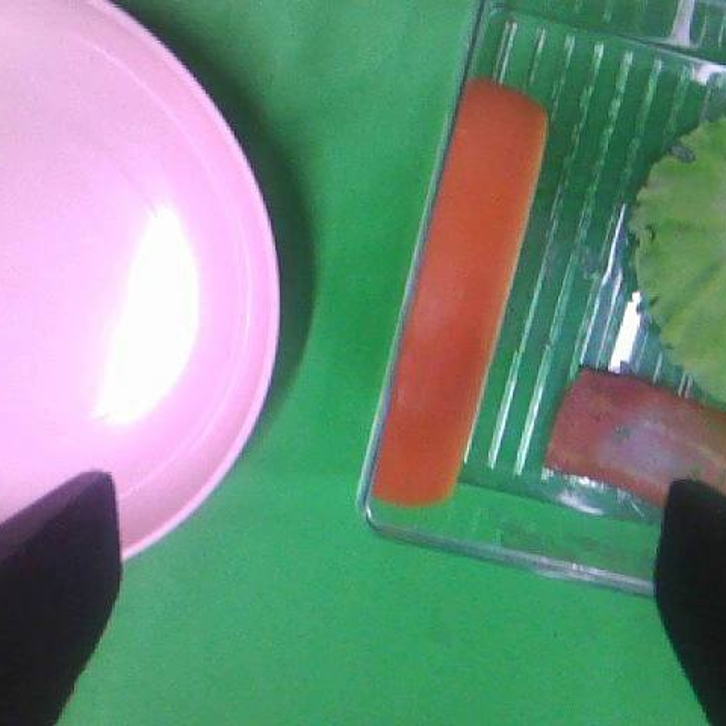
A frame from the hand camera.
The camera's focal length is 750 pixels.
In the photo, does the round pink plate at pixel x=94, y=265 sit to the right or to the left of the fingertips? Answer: left
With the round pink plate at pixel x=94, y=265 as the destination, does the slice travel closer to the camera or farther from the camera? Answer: farther
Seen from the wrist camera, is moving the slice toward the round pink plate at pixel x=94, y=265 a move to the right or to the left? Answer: left
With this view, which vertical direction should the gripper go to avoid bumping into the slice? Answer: down
